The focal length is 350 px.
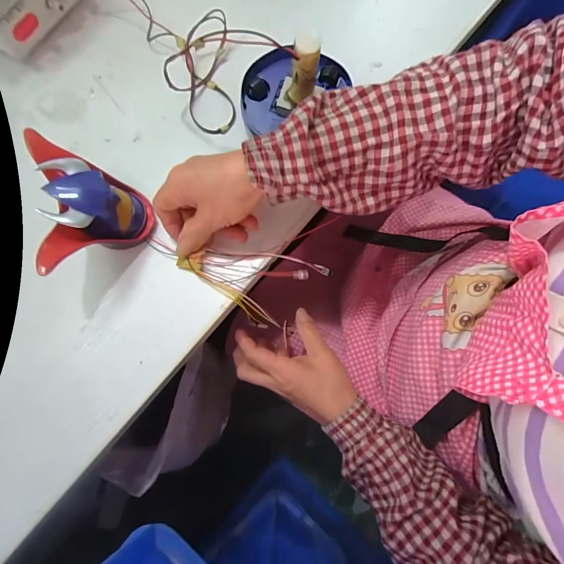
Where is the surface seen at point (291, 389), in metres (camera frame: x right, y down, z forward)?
(0.009, 0.105, 0.340)

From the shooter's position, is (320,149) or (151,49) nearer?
(320,149)

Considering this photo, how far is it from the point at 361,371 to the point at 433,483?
15.1cm

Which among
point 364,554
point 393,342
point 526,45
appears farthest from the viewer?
point 364,554

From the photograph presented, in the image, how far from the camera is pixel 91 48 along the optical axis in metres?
0.389

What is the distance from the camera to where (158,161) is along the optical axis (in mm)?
358

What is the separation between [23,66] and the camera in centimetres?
38.1

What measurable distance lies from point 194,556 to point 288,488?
0.689m

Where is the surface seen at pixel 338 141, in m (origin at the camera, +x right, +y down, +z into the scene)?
(0.042, -0.104, 0.260)

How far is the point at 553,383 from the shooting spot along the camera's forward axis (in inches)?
7.51

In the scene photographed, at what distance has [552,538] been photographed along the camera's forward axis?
19.9cm

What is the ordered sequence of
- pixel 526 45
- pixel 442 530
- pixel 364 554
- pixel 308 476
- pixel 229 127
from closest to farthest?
pixel 526 45 → pixel 442 530 → pixel 229 127 → pixel 364 554 → pixel 308 476

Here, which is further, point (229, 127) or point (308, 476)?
point (308, 476)

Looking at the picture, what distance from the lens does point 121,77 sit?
1.241 ft

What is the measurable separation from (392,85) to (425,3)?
30.3 cm

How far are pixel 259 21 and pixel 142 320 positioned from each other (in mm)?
406

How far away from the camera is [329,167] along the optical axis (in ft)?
0.894

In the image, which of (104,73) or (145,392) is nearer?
(145,392)

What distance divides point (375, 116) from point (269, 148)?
82 millimetres

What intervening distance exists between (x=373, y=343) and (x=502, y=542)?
22.1 cm

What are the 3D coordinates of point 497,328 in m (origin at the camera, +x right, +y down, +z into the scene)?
(0.155, 0.034, 0.251)

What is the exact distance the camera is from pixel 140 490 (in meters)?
0.391

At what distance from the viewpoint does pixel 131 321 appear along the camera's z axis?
1.062 feet
